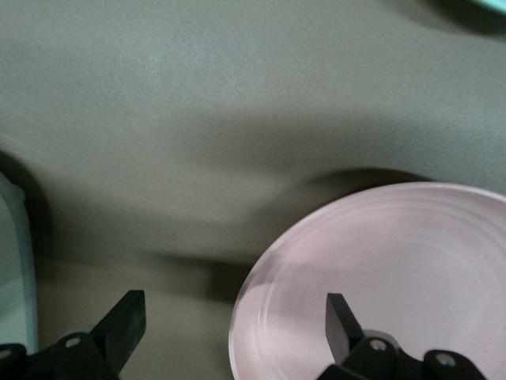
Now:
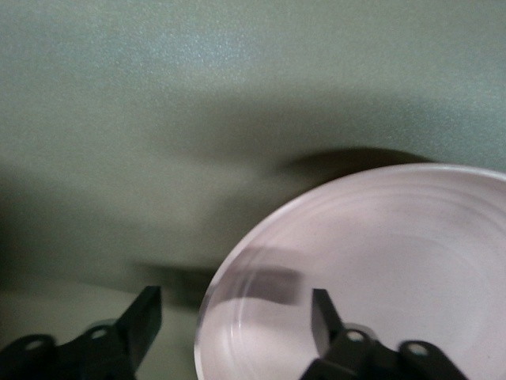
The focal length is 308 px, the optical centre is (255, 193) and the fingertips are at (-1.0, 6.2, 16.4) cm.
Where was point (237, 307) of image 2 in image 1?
[263, 305]
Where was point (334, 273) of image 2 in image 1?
[347, 275]
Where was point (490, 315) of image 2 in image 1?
[484, 313]
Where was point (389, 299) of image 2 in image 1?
[395, 298]
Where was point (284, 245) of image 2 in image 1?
[304, 251]
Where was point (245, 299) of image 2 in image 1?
[270, 298]
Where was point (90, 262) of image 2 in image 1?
[131, 255]
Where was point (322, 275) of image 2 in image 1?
[337, 276]
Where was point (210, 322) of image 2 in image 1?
[242, 319]
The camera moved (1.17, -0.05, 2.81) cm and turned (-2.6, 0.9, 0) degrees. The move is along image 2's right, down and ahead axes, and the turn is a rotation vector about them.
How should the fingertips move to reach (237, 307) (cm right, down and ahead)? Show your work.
In image 1: (263, 305)
Lens distortion: small
Corrected for the turn = (263, 305) rotated by (2.6, -0.9, 0) degrees = (258, 289)
Disparity in x = 258 − 237 = 21 px
Pixels from centre = 258 − 255 = 3 px
Depth = (focal length × move right − pixels from centre × move ahead) ÷ disparity = (308 × 1.17 − 3 × 2.81) ÷ 21 = (360.36 − 8.43) ÷ 21 = 351.93 ÷ 21 = 16.8 cm
Right of the camera = (x − centre x) × depth ÷ focal length = (237 − 255) × 16.8 ÷ 308 = -1.0 cm
Down from the camera = (y − centre y) × depth ÷ focal length = (307 − 193) × 16.8 ÷ 308 = 6.2 cm
Offset = (right, down, depth) − fingertips = (-1.0, 6.2, 16.8) − (-1.0, 6.2, 16.4) = (0.0, 0.0, 0.4) cm
If I closed now, would that point be between the fingertips? yes
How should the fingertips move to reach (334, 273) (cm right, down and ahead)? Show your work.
In image 1: (347, 275)
Lens distortion: small
Corrected for the turn = (347, 275) rotated by (2.6, -0.9, 0) degrees = (341, 260)
Disparity in y = 260 − 273 = -13 px
Pixels from centre = 260 − 193 = 67 px
Depth = (focal length × move down − pixels from centre × move ahead) ÷ disparity = (308 × (-0.05) − 67 × 2.81) ÷ (-13) = (-15.4 − 188.27) ÷ (-13) = -203.67 ÷ (-13) = 15.7 cm
Right of the camera = (x − centre x) × depth ÷ focal length = (334 − 255) × 15.7 ÷ 308 = 4.0 cm
Down from the camera = (y − centre y) × depth ÷ focal length = (273 − 193) × 15.7 ÷ 308 = 4.1 cm
Offset = (right, down, depth) − fingertips = (4.0, 4.1, 15.7) − (-1.0, 6.2, 16.4) = (5.0, -2.1, -0.7) cm
If I closed now, would that point be between the fingertips? no
